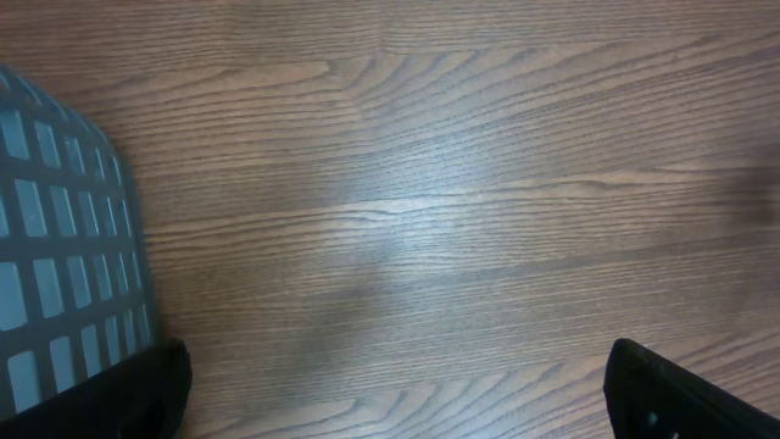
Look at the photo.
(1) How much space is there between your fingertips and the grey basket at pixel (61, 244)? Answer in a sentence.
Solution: I estimate 191 mm.
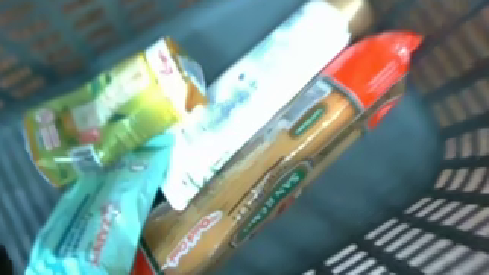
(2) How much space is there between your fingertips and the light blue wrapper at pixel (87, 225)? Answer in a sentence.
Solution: I estimate 262 mm.
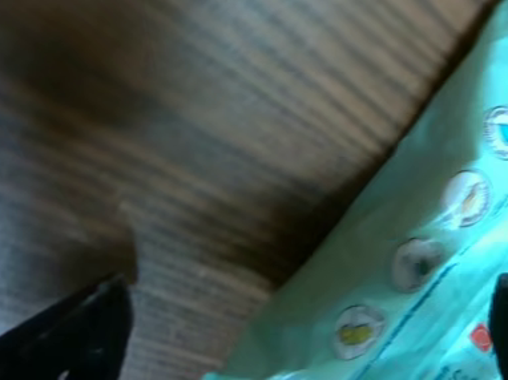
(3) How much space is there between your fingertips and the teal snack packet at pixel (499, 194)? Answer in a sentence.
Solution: I estimate 51 mm.
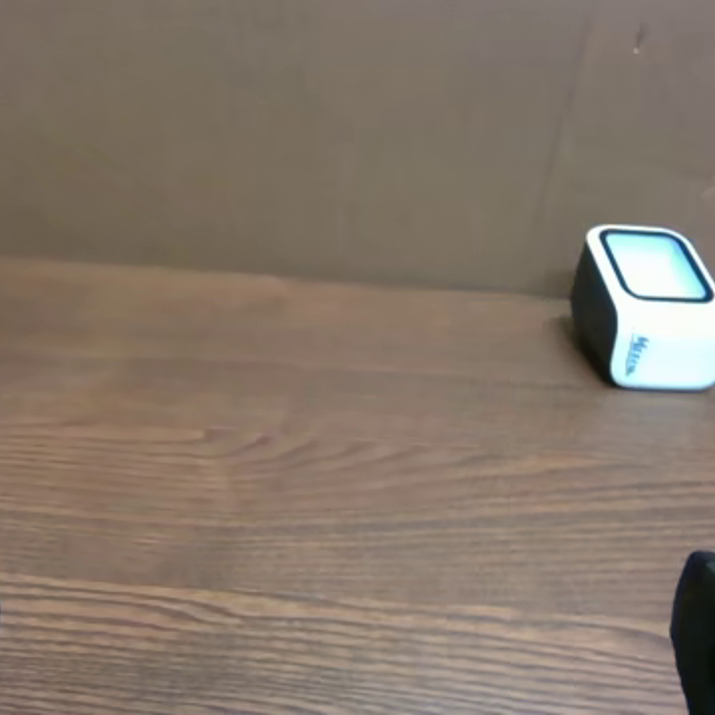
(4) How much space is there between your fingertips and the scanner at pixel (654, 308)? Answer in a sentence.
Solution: I estimate 444 mm.
